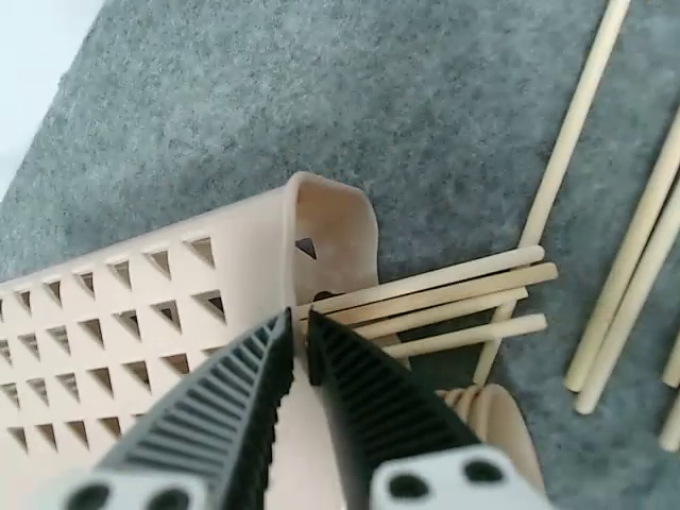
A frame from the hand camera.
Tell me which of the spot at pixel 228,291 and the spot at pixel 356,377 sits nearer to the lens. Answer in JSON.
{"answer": "spot at pixel 356,377"}
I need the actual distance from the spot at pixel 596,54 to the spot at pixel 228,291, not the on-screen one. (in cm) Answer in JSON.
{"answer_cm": 13.1}
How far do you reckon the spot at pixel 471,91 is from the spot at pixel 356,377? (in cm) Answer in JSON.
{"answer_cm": 10.9}
